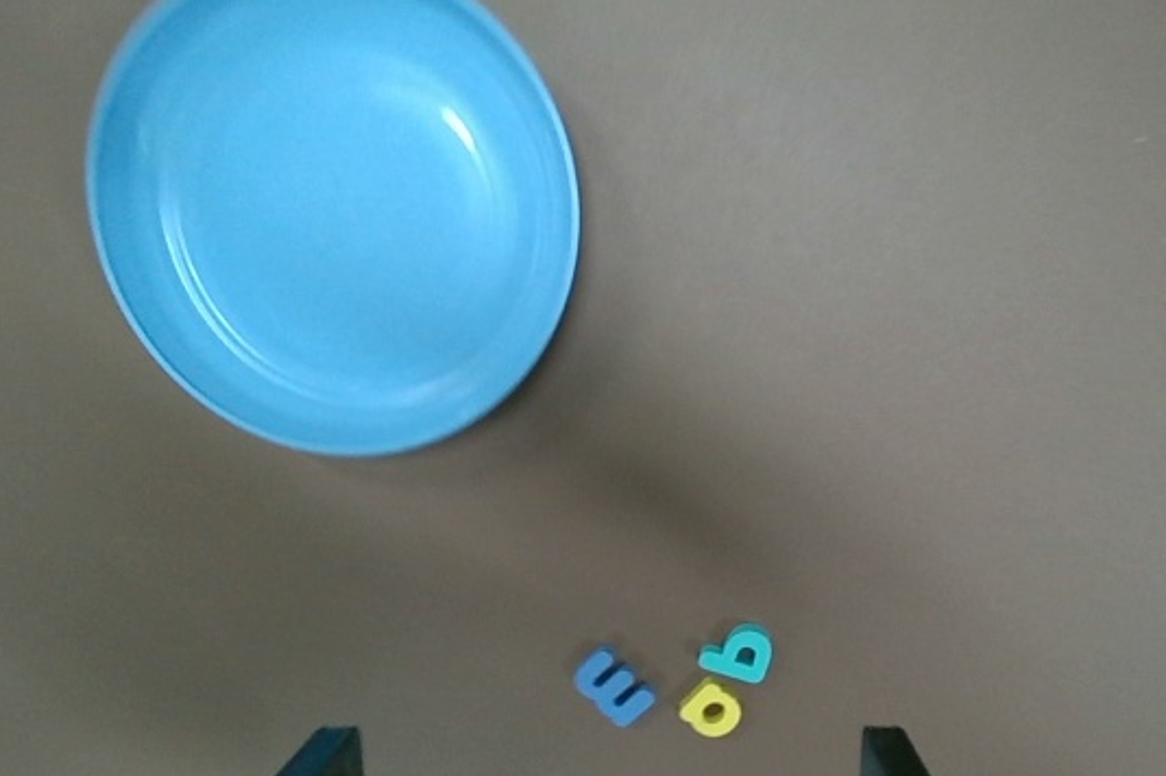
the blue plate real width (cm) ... 20.0
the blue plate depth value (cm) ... 35.3
